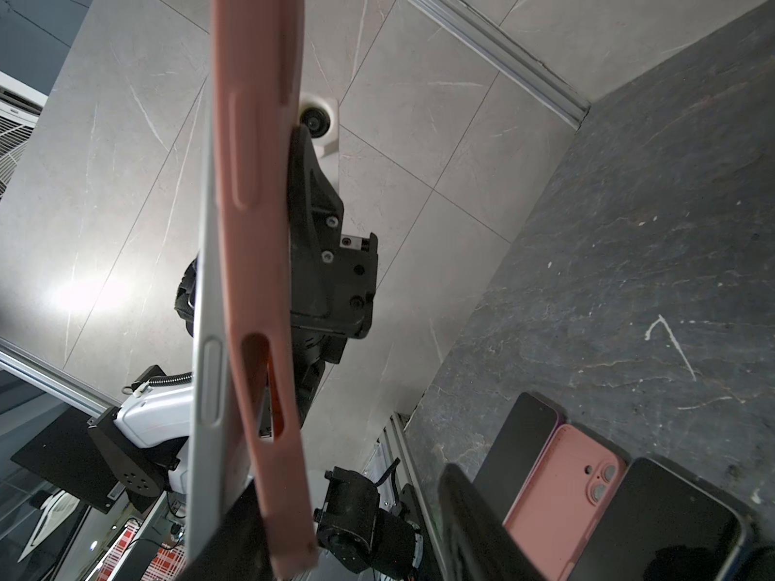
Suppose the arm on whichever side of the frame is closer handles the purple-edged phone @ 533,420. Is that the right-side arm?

yes

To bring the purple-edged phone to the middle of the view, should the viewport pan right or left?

right

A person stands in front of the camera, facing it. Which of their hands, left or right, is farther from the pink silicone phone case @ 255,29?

left

